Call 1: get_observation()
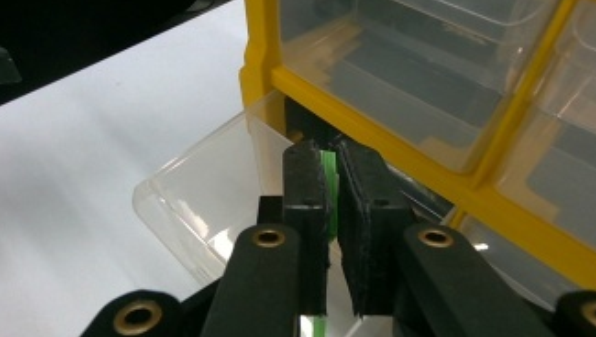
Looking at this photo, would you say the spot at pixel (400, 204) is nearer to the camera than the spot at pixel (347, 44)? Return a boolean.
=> True
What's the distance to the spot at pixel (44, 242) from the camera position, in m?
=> Approx. 0.289 meters
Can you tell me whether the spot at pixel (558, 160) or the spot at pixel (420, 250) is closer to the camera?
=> The spot at pixel (420, 250)
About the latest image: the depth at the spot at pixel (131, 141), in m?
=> Approx. 0.352 meters
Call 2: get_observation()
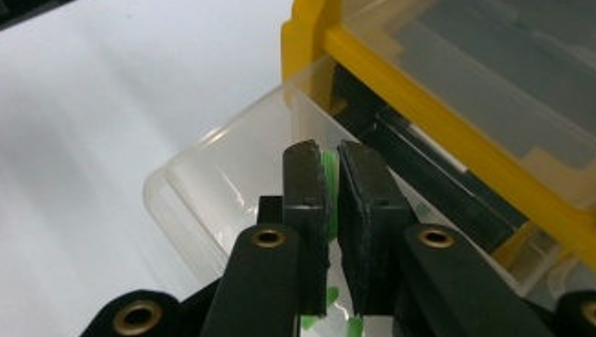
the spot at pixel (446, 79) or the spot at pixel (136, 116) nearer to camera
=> The spot at pixel (446, 79)
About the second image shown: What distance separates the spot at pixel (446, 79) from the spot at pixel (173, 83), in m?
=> Approx. 0.229 meters
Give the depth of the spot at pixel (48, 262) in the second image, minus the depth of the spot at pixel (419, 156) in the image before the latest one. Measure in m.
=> 0.062 meters
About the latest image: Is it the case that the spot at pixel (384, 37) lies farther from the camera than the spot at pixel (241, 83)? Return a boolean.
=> False
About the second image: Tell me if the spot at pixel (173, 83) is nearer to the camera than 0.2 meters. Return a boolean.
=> False
